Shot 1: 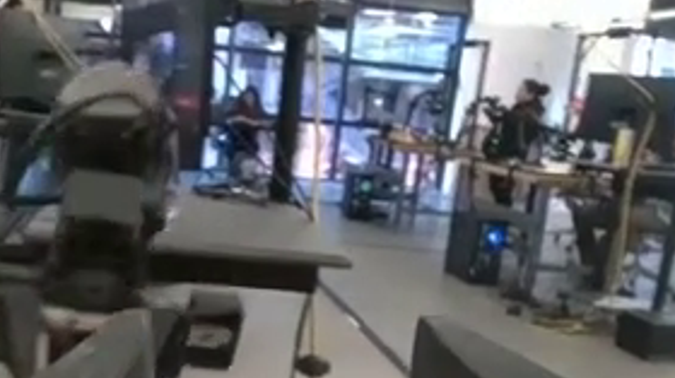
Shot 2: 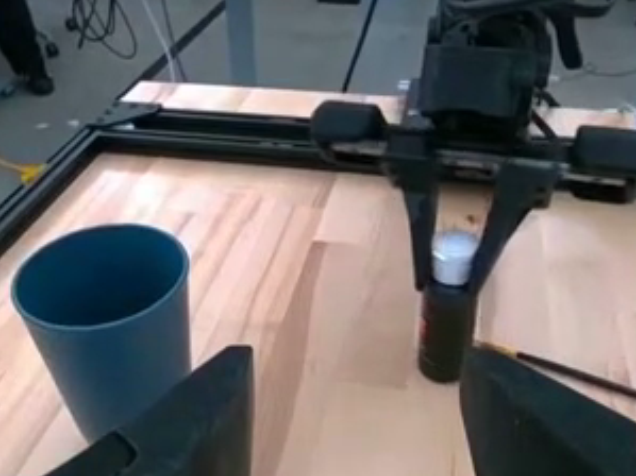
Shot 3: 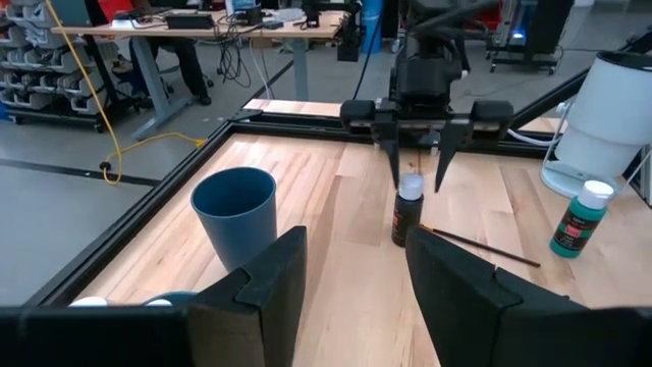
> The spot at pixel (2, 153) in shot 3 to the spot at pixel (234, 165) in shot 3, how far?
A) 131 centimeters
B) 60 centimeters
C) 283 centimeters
C
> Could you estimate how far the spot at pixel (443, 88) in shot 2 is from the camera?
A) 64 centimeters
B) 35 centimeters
B
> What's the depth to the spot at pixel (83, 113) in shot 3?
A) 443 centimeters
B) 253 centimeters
B
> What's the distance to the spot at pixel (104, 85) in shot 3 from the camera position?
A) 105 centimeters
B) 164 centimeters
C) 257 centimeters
C
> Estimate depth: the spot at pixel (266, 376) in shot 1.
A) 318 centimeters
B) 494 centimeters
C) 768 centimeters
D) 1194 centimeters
A
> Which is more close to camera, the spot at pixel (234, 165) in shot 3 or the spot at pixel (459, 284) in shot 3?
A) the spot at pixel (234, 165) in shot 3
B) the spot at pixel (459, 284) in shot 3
B
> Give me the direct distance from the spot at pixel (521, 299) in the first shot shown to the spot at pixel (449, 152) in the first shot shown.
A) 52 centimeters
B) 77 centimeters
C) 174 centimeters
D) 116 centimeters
D
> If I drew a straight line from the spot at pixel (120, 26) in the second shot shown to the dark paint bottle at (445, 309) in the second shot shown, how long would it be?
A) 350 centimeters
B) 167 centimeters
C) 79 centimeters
A
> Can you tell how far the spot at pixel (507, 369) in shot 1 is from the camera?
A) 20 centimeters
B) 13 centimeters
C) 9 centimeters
C
